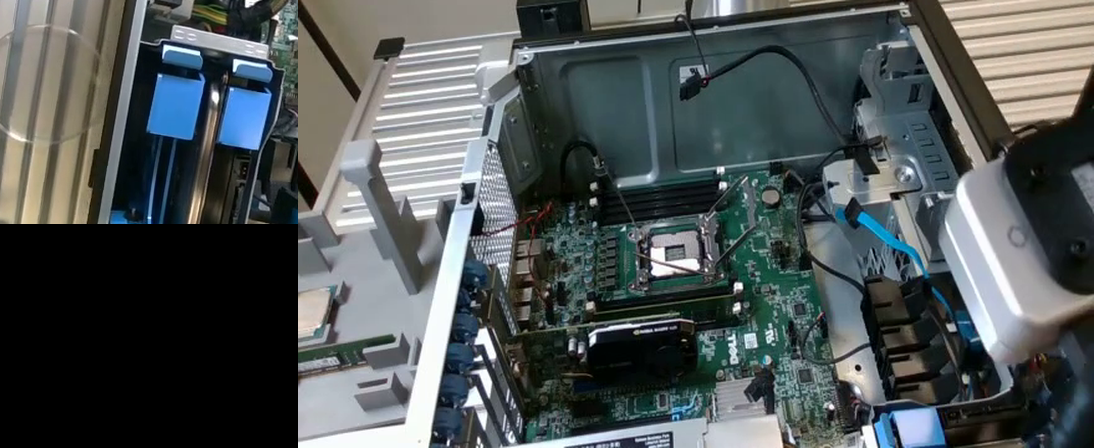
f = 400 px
Tell me if the disk at pixel 245,120 is farther away than point 277,141. True or false? Answer: false
The look-alike drive at pixel 177,108: less than 40 cm from camera? True or false? Answer: true
Point 257,186: how much farther than point 213,202? Reply in plain English. Answer: Roughly 5.9 cm.
From the look-alike drive at pixel 177,108, how far is the disk at pixel 245,120? Reply in plain English. Answer: I'd say 3.1 cm.
Can you tell me whether point 247,25 or point 27,144 is closer to the camera? Reply in plain English. Answer: Looks like point 247,25.
Depth of point 17,213 from the viewer? Reply in plain English. Answer: Around 34.2 cm.
Estimate how far from the lens point 91,140 is. Reply in plain English. Answer: The camera is 34.0 cm from point 91,140.
